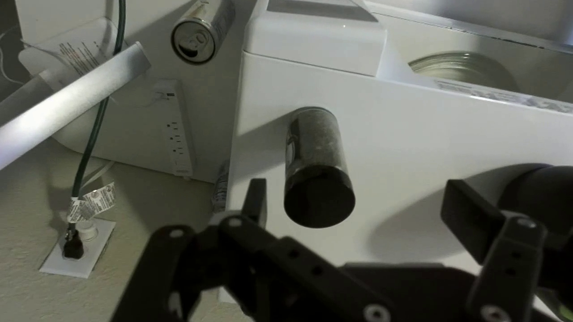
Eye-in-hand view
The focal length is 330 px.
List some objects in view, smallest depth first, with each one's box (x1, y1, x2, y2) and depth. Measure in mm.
1. black round container: [284, 107, 355, 228]; 199 mm
2. white appliance: [227, 0, 573, 273]; 278 mm
3. white metal bar: [0, 42, 151, 169]; 336 mm
4. white wall outlet: [153, 80, 196, 177]; 594 mm

